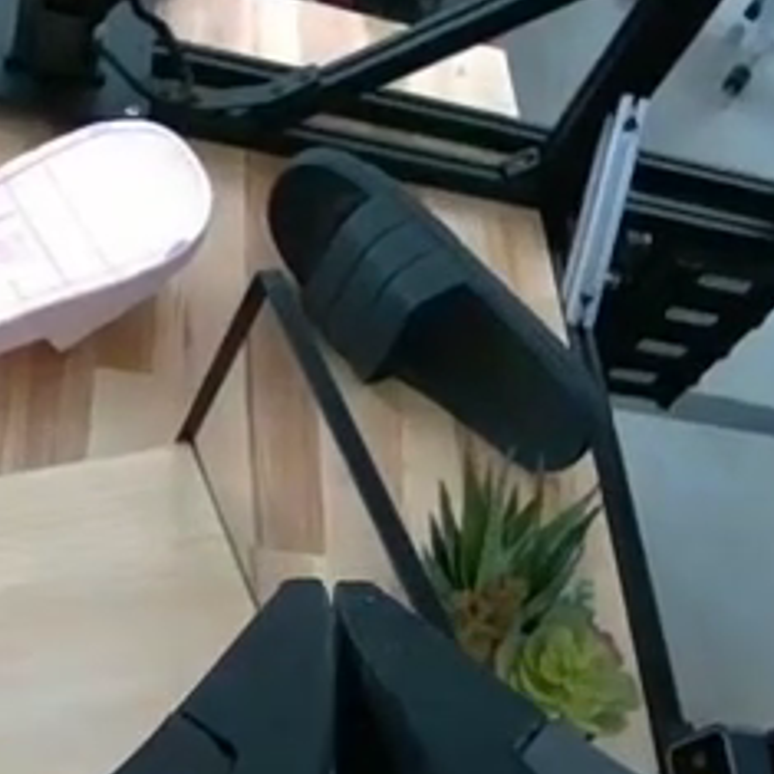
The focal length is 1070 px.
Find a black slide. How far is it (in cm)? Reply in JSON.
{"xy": [423, 321], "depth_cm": 60.5}
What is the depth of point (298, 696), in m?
0.08
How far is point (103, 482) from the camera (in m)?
0.52
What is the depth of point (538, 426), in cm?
62.3
